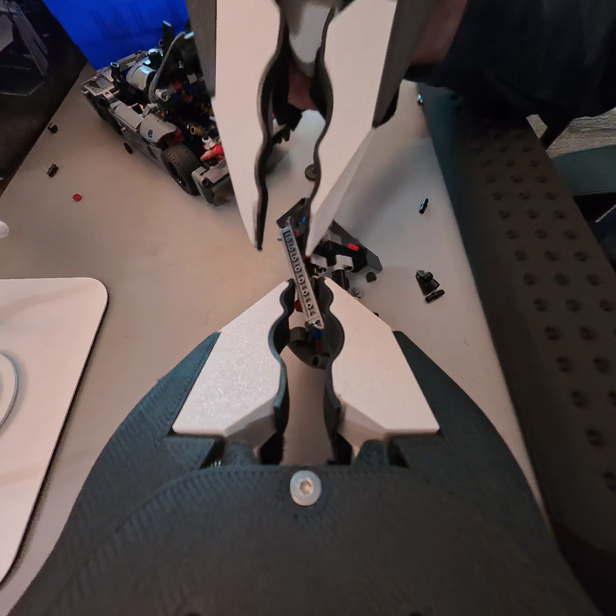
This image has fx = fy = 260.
**Question:** Tell me which of the point at [354, 203] and the point at [61, 439] is more distant from the lens.
**Answer:** point at [354, 203]

**Question:** Tell me which of the point at [575, 313] and the point at [149, 134] is more distant from the lens.
**Answer:** point at [149, 134]

**Question:** Tell me which of the point at [460, 418] and the point at [153, 342] is more distant from the lens.
**Answer:** point at [153, 342]

**Question:** Depth estimate for the point at [127, 174], please. I need it in metres. No need to be exact.
**Answer:** 0.30

**Question:** Give the 3D distance separating the point at [575, 313] and the point at [460, 418]. I need it in metres. No need to be exact.
**Answer:** 0.20

**Question:** How far is the point at [61, 439] to the point at [127, 174], in metres? No need to be exact.
**Answer:** 0.28

